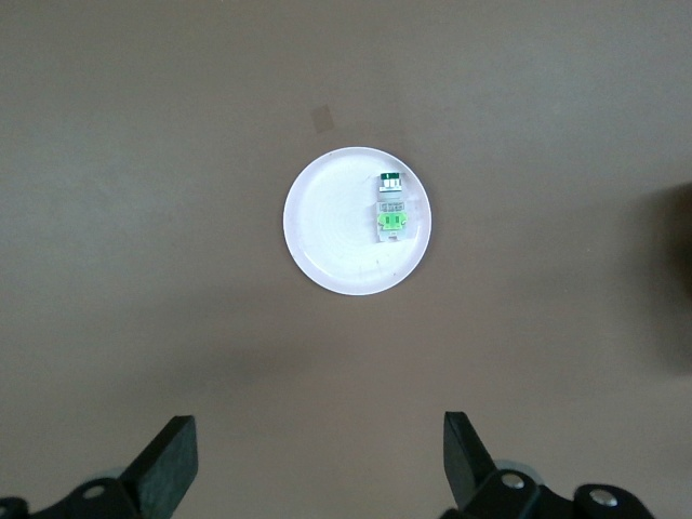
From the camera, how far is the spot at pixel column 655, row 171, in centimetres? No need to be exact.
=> 52 centimetres.
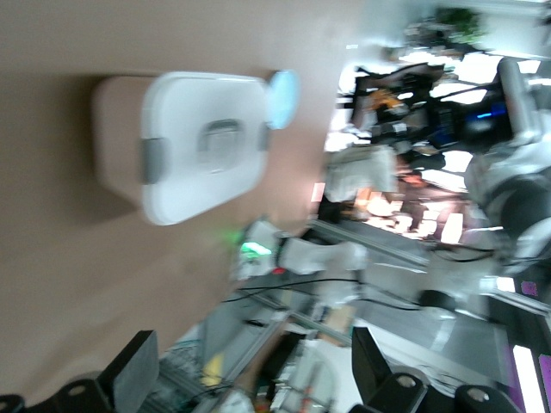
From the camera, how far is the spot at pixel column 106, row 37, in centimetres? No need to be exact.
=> 51 centimetres.
